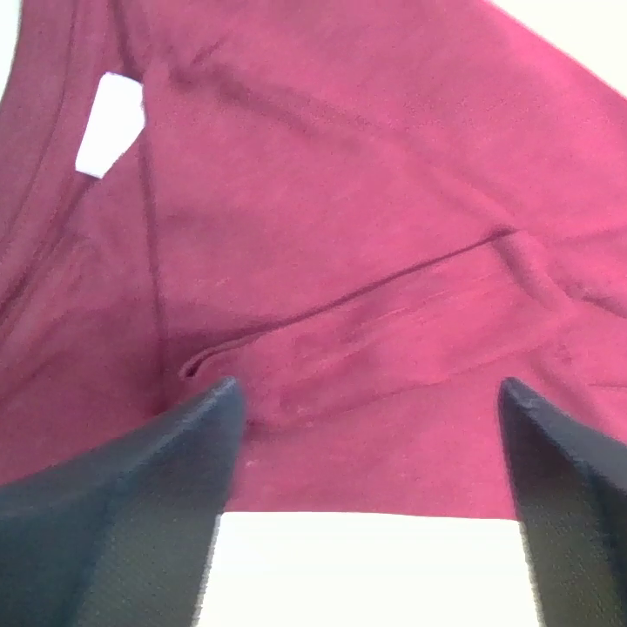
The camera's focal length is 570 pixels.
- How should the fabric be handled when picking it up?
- Pinch a raised fold gently and lift slowly so the cloth isn't snagged or stretched.
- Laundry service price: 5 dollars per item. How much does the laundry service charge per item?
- It charges 5 dollars per item.
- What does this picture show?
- A rumpled pinkish-red garment lies on a white surface, with two dark gripper fingers reaching in from the bottom of the view.
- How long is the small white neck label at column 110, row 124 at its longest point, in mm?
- 36 mm
